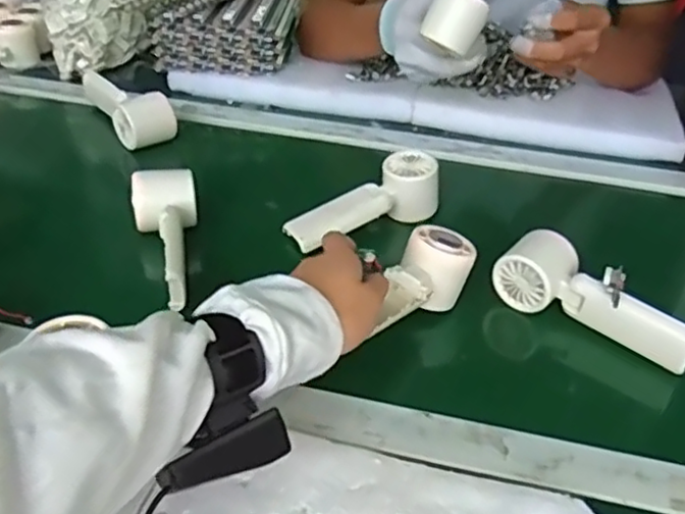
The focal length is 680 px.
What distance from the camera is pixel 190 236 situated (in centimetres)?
64.7

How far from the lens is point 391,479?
420mm

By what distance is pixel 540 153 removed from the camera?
0.809m

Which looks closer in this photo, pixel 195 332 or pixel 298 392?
pixel 195 332

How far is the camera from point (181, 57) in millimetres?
889

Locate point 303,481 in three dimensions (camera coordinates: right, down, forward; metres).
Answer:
(-0.024, 0.138, 0.416)

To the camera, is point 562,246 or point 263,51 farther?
point 263,51

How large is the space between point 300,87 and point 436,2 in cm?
27.9

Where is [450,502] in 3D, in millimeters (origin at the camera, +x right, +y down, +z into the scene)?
(66, 150, 412)

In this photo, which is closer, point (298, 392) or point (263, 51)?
point (298, 392)

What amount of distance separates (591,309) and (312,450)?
255mm

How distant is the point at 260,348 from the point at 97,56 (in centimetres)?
71.2

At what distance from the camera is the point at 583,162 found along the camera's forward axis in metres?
0.798

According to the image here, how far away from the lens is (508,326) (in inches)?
23.42

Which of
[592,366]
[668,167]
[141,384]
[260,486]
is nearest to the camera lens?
[141,384]

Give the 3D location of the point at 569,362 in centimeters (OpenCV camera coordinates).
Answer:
(19.5, 9.1, 57.7)

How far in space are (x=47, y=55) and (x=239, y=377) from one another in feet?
2.638

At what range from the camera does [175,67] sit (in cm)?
89.7

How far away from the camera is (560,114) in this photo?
84.2 centimetres

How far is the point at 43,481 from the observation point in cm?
27.5

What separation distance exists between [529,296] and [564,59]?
29.0 centimetres

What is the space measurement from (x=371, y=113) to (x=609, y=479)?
54.6 cm

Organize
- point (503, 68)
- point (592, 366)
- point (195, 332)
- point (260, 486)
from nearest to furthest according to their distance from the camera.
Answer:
point (195, 332) < point (260, 486) < point (592, 366) < point (503, 68)
